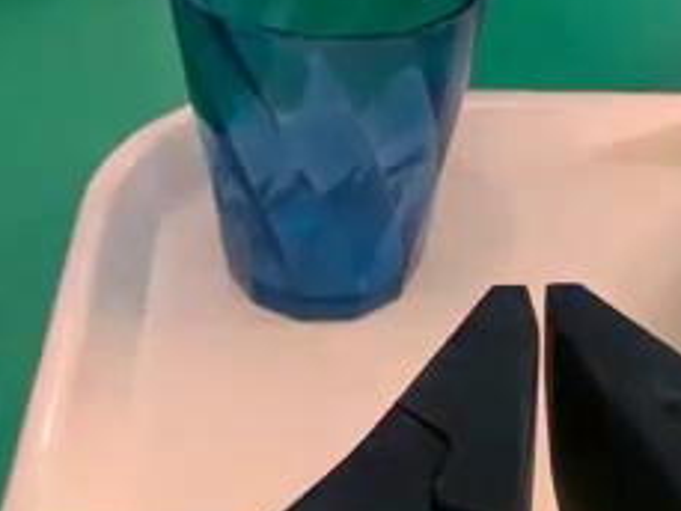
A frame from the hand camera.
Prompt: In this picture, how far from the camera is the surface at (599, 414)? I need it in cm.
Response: Roughly 8.0 cm.

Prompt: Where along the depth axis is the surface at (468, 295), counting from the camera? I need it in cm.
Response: Maybe 33.2 cm.

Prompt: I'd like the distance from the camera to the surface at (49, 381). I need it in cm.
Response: Depth: 27.8 cm.

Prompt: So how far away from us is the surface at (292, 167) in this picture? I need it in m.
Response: I'd estimate 0.271 m.

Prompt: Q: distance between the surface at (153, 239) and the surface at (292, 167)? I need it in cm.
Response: The distance is about 9.0 cm.

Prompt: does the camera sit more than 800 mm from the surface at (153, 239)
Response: No

